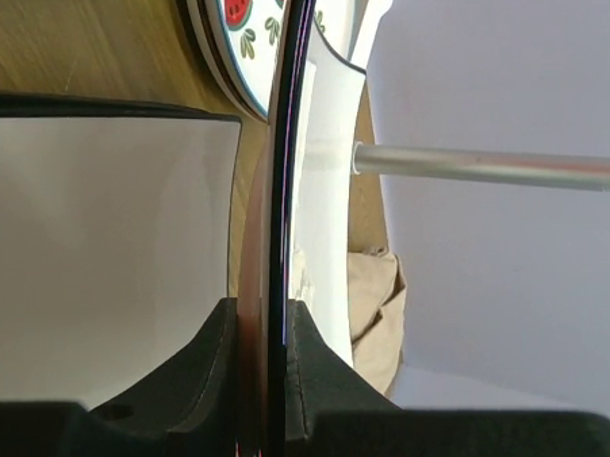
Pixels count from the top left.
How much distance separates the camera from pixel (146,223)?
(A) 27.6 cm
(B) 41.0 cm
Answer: A
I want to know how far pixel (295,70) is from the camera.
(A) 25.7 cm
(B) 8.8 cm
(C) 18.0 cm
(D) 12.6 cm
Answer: B
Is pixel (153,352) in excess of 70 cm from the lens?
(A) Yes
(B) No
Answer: B
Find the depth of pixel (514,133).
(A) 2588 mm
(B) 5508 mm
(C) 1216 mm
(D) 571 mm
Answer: D
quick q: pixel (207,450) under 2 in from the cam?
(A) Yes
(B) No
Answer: B
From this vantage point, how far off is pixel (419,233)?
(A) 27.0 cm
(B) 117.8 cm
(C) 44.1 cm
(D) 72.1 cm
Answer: D
